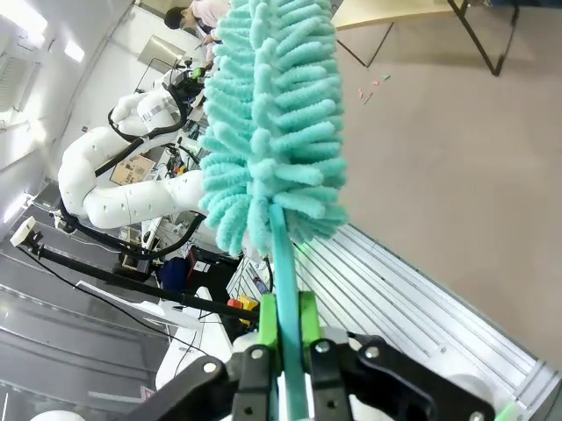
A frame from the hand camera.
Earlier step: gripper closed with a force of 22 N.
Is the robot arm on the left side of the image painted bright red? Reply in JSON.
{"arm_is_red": false, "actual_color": "white"}
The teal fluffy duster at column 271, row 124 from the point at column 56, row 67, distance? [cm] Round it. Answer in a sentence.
In the real scene, the teal fluffy duster at column 271, row 124 and the point at column 56, row 67 are separated by 443 centimeters, point to point.
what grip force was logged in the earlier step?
22 N
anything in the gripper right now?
Yes, it's holding the handle of a teal fluffy duster.
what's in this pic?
A gripper holds up a teal fluffy duster in a lab-like room, with a white robot arm, a ribbed metal surface, and a person in the background.
